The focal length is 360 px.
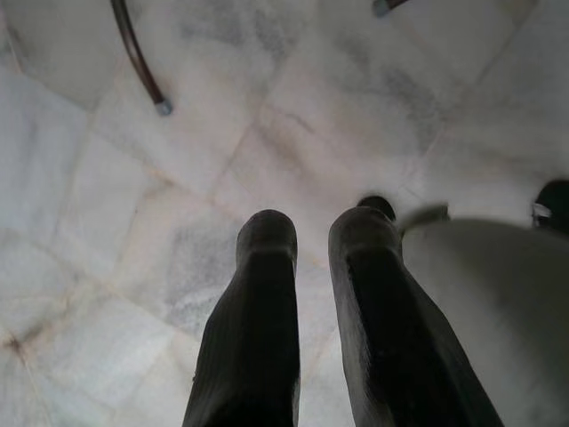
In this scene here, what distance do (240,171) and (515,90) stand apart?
1.499ft

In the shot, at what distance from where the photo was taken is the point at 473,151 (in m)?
0.57

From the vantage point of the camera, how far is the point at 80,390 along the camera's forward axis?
2.323ft

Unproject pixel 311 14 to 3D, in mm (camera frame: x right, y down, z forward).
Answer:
(39, -328, 595)

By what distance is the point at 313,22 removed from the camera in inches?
23.42

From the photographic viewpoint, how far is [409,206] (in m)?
0.59

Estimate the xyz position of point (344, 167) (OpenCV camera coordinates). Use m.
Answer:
(0.093, -0.076, 0.600)

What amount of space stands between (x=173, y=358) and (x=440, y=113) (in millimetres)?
635

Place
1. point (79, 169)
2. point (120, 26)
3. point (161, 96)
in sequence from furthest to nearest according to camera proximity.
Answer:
point (79, 169) → point (161, 96) → point (120, 26)

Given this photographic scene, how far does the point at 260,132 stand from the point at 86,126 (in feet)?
1.07

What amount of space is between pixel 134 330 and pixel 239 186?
13.44 inches

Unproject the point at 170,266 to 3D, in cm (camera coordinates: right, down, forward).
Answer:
(-21.4, 9.6, 65.8)

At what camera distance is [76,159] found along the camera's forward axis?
2.180 ft

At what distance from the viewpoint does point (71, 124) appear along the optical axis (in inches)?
26.07

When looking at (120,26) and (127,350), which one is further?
(127,350)

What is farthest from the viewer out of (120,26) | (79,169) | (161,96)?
(79,169)

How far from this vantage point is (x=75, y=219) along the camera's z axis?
26.59 inches

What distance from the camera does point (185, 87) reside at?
626 mm

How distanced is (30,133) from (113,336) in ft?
1.35

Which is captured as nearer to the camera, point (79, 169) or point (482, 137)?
point (482, 137)

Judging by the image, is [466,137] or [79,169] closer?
[466,137]

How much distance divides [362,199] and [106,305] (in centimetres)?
51.4

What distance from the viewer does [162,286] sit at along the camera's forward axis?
0.66 meters
